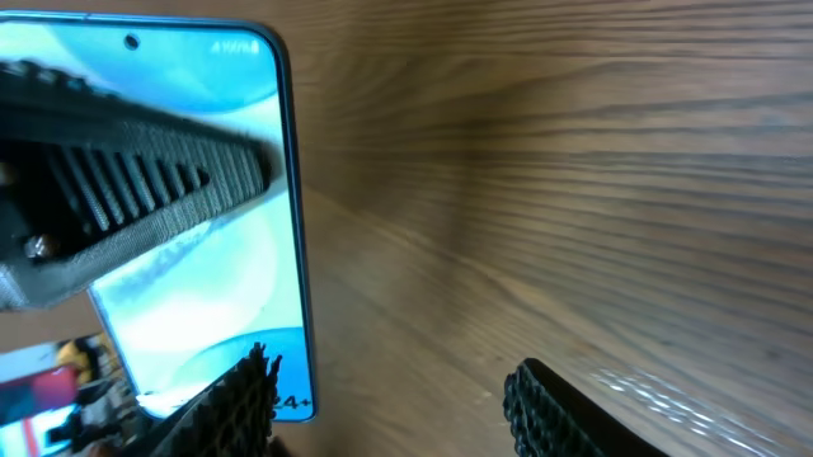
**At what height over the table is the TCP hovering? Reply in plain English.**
The tips are 14.5 cm up.

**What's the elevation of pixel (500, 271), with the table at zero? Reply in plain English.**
Its height is 0.0 cm.

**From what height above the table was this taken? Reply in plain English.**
The camera is at 20.3 cm.

